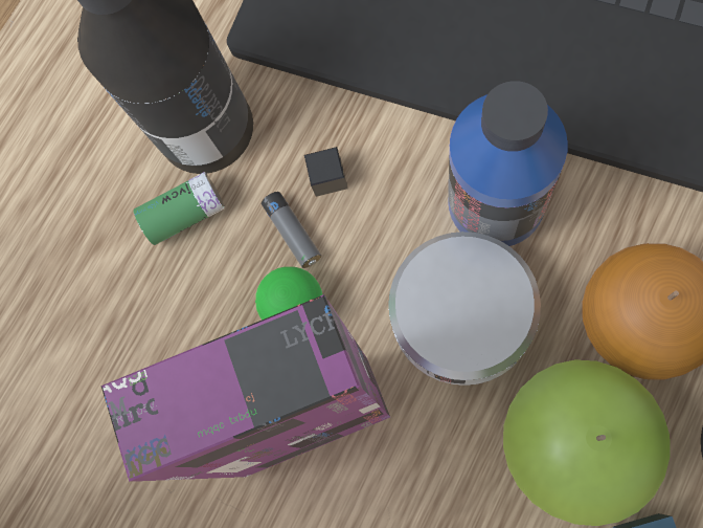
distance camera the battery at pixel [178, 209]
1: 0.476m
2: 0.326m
1
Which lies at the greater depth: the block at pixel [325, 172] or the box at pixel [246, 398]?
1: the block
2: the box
1
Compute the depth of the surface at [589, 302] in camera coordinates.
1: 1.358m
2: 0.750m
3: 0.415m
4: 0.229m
3
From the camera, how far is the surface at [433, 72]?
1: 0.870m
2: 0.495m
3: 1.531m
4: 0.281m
2
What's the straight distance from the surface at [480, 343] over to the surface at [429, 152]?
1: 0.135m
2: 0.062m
1
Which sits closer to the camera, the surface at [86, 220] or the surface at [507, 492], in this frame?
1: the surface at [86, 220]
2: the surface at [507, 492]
2
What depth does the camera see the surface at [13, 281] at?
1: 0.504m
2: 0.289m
1
